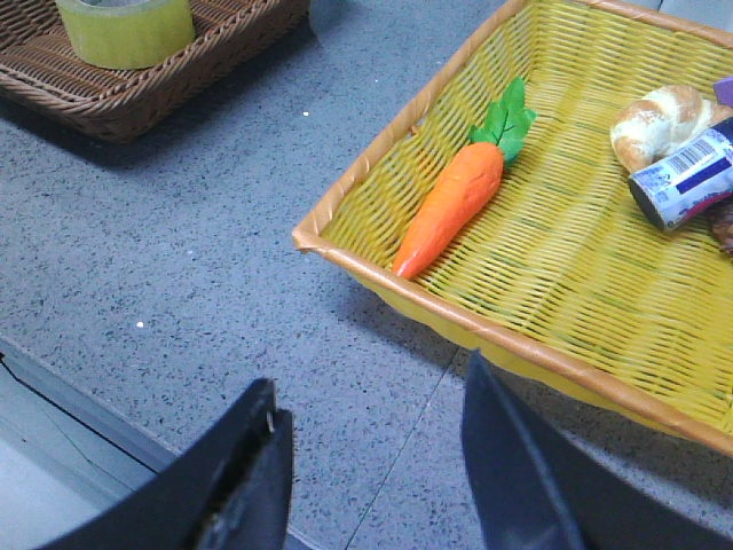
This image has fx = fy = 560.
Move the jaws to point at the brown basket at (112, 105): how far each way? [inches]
left by 7, up by 1

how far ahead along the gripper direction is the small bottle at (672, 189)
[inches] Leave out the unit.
11

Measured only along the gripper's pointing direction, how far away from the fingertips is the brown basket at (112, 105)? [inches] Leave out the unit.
12

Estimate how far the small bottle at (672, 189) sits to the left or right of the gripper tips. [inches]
right by 8

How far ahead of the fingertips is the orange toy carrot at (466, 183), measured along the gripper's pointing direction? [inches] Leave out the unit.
11

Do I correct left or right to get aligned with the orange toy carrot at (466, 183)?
right

